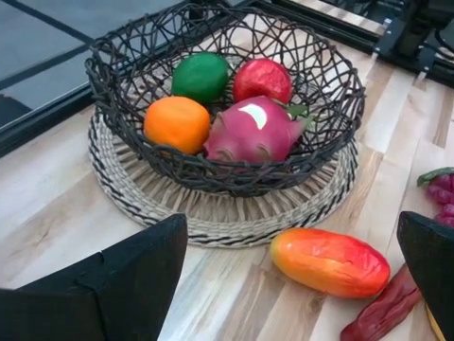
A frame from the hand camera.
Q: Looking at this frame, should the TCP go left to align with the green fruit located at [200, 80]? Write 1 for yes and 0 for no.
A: 1
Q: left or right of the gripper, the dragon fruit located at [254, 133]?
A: left
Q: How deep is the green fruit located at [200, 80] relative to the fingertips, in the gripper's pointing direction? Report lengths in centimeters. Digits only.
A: 34.1
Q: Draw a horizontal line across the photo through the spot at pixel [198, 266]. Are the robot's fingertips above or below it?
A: above
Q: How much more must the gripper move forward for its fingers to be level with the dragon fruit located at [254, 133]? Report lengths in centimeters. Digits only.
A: 21.0
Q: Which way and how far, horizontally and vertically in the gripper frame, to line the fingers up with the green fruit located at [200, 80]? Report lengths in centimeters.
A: 10.1 to the left, 3.3 up
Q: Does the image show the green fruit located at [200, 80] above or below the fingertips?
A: above
